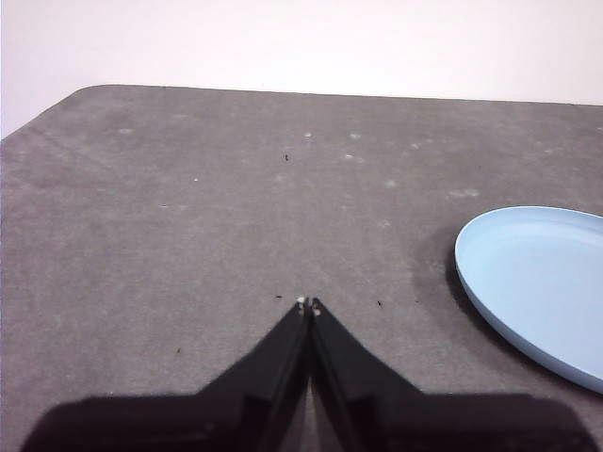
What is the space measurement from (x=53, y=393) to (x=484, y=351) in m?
0.255

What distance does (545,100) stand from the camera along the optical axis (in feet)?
2.525

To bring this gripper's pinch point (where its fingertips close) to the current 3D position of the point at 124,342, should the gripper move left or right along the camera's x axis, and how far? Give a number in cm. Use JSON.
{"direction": "left", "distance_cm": 11.3}

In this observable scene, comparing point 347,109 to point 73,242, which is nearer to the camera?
point 73,242

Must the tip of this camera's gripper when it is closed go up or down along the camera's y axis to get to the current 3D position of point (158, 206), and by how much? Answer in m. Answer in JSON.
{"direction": "up", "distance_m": 0.046}

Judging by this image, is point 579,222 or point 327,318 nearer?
point 327,318

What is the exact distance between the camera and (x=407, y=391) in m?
0.078

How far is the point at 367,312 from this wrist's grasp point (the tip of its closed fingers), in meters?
0.174

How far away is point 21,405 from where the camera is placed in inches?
8.84

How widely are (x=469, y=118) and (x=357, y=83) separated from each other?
0.197 m

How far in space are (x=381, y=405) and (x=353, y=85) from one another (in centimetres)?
73.8

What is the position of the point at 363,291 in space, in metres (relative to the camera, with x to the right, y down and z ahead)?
(0.040, 0.048, 0.316)

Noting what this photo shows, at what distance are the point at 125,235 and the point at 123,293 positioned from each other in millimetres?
72

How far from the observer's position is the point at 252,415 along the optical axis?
0.197 ft

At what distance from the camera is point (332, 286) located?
31.9 centimetres

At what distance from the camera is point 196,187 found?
0.433 meters

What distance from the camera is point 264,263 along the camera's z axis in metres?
0.337

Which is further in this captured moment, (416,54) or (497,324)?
(416,54)

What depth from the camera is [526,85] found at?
0.753m

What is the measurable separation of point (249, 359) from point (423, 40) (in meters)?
0.727

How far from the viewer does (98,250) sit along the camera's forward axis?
1.109 ft

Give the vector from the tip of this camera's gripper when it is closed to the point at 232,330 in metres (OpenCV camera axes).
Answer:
(-0.049, 0.040, 0.143)

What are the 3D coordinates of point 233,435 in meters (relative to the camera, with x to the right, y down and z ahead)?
(-0.009, 0.025, 0.052)

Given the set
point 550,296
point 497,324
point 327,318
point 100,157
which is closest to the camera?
point 327,318

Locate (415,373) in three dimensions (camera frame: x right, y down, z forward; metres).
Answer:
(0.064, 0.088, 0.258)

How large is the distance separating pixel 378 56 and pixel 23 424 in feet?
2.240

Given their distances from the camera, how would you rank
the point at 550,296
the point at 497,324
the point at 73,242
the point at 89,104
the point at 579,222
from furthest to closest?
1. the point at 89,104
2. the point at 579,222
3. the point at 73,242
4. the point at 550,296
5. the point at 497,324
